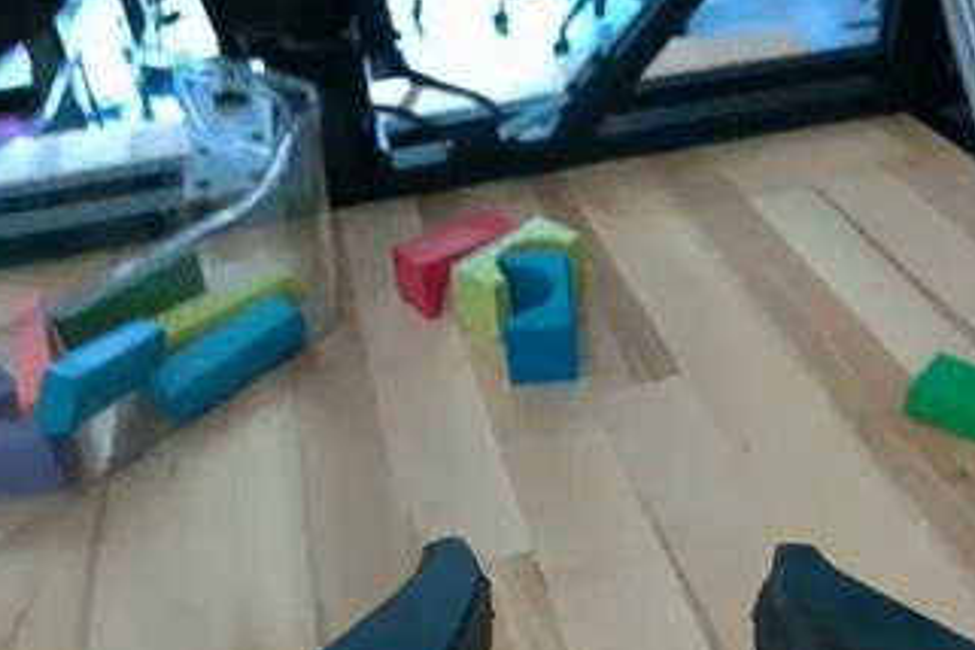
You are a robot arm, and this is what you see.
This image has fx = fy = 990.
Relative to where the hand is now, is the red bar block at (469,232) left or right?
left
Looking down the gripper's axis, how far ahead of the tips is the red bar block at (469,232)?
approximately 39 cm
